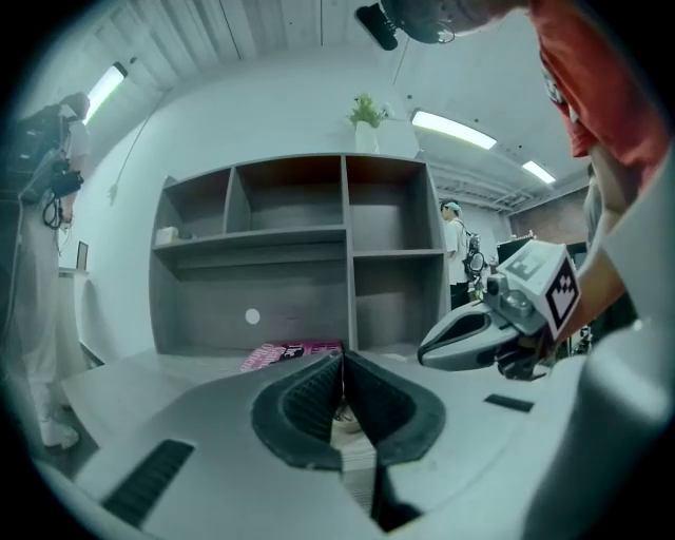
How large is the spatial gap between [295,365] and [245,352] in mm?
473

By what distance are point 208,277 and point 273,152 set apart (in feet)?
1.73

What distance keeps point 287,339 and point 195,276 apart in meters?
0.40

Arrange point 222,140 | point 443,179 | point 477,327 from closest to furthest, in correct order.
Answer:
1. point 477,327
2. point 222,140
3. point 443,179

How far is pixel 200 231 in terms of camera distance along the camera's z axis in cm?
45.9

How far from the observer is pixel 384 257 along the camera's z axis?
0.39 meters

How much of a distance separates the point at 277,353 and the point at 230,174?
0.51 meters

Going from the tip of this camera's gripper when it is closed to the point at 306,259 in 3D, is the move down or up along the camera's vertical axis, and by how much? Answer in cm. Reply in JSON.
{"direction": "up", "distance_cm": 8.7}

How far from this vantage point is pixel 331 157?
14.89 inches

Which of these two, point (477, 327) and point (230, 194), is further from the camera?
point (230, 194)

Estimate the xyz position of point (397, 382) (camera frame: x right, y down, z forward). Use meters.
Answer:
(0.026, 0.050, 0.061)

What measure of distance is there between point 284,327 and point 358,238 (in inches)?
14.23

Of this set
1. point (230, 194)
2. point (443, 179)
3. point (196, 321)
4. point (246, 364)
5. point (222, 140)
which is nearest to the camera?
point (246, 364)

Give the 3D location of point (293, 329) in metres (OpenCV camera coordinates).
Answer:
(-0.139, 0.181, 0.464)

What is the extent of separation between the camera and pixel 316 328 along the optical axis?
1.532 ft

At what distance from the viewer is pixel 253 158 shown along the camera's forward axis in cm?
50.4

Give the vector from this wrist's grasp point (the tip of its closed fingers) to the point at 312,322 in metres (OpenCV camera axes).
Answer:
(-0.087, 0.103, 0.358)

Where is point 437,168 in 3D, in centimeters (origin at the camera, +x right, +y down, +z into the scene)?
(176.0, -184.3, 227.0)

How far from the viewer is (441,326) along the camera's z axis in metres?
0.17

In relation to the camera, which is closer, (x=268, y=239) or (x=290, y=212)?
(x=268, y=239)

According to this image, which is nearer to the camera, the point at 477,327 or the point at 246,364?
the point at 477,327

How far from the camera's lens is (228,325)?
0.45 metres

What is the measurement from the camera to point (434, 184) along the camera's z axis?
38.8cm

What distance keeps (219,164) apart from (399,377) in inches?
33.33

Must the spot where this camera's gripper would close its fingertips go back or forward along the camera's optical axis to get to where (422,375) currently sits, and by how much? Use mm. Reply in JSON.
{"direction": "back", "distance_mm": 48}

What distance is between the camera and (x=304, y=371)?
0.08 m

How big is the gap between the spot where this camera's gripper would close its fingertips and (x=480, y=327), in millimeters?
166
